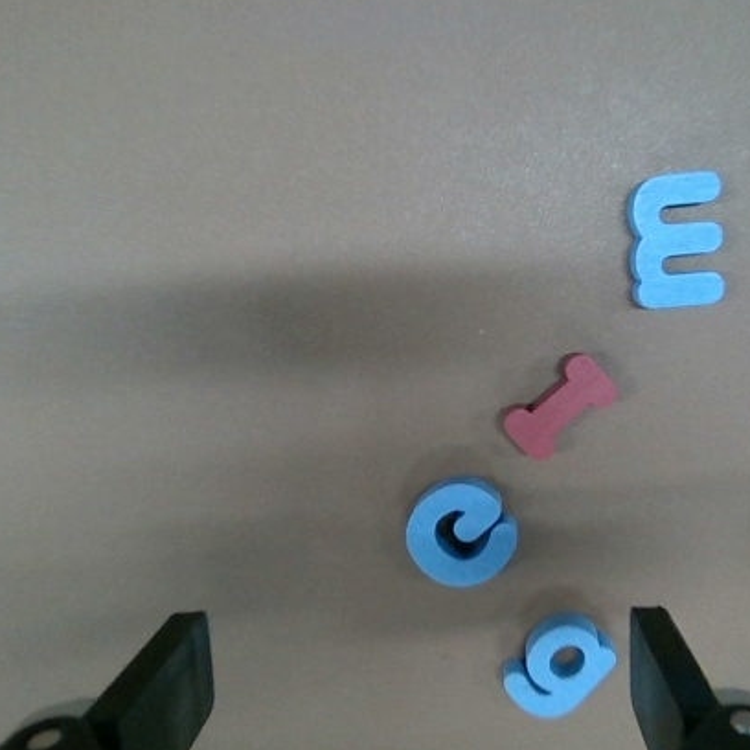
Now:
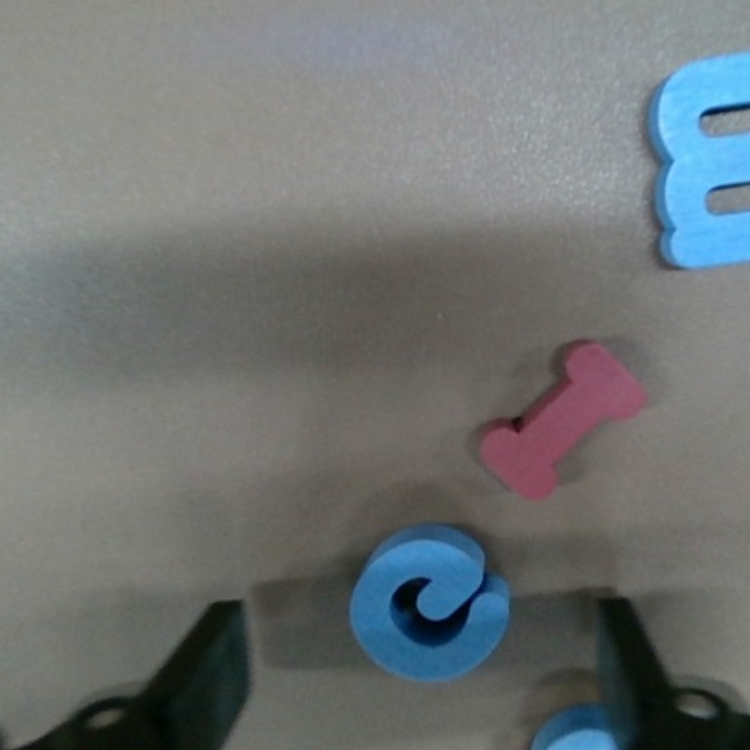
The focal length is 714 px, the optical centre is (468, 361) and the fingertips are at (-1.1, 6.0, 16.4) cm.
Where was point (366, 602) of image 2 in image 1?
[419, 526]
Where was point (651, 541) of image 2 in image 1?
[618, 495]
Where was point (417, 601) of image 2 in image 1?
[454, 527]
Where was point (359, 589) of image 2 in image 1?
[414, 516]
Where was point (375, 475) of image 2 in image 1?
[429, 439]
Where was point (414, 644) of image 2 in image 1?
[450, 558]
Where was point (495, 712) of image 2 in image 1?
[502, 611]
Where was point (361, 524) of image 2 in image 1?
[412, 473]
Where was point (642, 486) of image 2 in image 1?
[613, 455]
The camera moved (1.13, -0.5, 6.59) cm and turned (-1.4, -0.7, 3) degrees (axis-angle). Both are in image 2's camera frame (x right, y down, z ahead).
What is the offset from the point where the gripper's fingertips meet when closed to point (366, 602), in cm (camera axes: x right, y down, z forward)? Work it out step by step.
In image 1: (419, 526)
Lens distortion: small
With the camera's turn undone = (419, 526) rotated by (1.4, 0.7, -3) degrees = (436, 510)
Disparity in y = 510 − 602 = -92 px
Pixels from centre = 510 − 361 = 149 px
Depth = (focal length × move down − pixels from centre × move ahead) ÷ disparity = (714 × (-0.5) − 149 × 6.59) ÷ (-92) = (-357 − 981.91) ÷ (-92) = -1338.91 ÷ (-92) = 14.6 cm
Right of the camera = (x − centre x) × depth ÷ focal length = (366 − 468) × 14.6 ÷ 714 = -2.1 cm
Down from the camera = (y − centre y) × depth ÷ focal length = (602 − 361) × 14.6 ÷ 714 = 4.9 cm
Offset = (right, down, depth) − fingertips = (-2.1, 4.9, 14.6) − (-1.1, 6.0, 16.4) = (-1.0, -1.1, -1.8) cm
Is that point where the fingertips would close? maybe
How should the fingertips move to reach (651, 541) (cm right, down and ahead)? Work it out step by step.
In image 1: (618, 495)
Lens distortion: small
With the camera's turn undone = (618, 495) rotated by (1.4, 0.7, -3) degrees = (633, 469)
Disparity in y = 469 − 541 = -72 px
Pixels from centre = 469 − 361 = 108 px
Depth = (focal length × move down − pixels from centre × move ahead) ÷ disparity = (714 × (-0.5) − 108 × 6.59) ÷ (-72) = (-357 − 711.72) ÷ (-72) = -1068.72 ÷ (-72) = 14.8 cm
Right of the camera = (x − centre x) × depth ÷ focal length = (651 − 468) × 14.8 ÷ 714 = 3.8 cm
Down from the camera = (y − centre y) × depth ÷ focal length = (541 − 361) × 14.8 ÷ 714 = 3.7 cm
Offset = (right, down, depth) − fingertips = (3.8, 3.7, 14.8) − (-1.1, 6.0, 16.4) = (4.9, -2.3, -1.6) cm
Is that point where the fingertips would close? no
